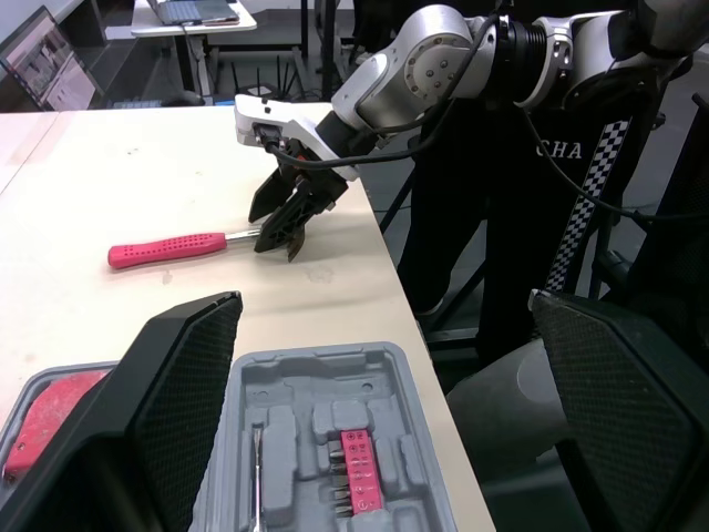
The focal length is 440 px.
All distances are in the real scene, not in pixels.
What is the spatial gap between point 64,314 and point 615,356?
0.39 meters

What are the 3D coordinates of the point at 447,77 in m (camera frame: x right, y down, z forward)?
(0.067, -0.137, 0.313)

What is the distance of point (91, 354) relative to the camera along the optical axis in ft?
1.03

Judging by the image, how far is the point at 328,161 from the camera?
1.111ft

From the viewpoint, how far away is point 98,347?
1.053 ft

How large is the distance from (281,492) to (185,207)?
325 mm

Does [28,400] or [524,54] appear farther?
[524,54]

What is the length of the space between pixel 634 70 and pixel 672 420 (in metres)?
0.32

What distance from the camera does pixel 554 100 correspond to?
1.107ft

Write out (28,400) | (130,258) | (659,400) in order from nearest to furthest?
(659,400), (28,400), (130,258)

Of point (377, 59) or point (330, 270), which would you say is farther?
point (330, 270)

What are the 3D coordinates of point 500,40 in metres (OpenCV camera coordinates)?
(0.104, -0.162, 0.308)

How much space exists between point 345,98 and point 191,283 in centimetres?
20.4

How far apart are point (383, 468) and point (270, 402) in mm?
82

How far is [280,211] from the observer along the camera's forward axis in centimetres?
38.4

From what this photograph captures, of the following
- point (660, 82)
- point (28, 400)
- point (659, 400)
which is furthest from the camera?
point (660, 82)

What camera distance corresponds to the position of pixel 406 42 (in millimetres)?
308

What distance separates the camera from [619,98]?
31.5 cm

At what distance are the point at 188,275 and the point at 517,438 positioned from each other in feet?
1.14

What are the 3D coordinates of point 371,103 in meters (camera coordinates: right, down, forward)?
(0.013, -0.126, 0.334)

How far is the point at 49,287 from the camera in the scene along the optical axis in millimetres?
368

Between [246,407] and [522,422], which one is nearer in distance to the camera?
[246,407]

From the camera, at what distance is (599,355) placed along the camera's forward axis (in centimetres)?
7.6
